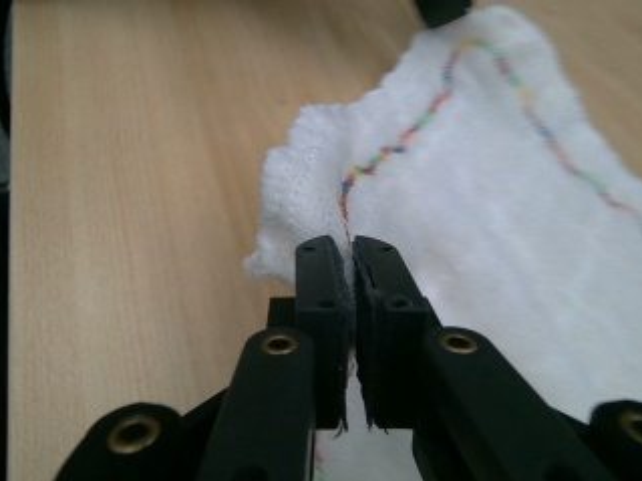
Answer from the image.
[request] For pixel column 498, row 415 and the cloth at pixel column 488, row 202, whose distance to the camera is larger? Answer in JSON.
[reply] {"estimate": "cloth at pixel column 488, row 202"}
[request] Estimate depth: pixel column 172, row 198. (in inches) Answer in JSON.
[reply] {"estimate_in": 7.5}
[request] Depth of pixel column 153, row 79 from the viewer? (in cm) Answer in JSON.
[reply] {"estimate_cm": 22.8}
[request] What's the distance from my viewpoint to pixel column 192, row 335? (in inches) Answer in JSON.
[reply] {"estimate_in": 6.3}
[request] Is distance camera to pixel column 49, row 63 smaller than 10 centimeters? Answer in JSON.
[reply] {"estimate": false}
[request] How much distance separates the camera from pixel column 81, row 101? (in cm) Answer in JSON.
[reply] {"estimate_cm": 21.2}
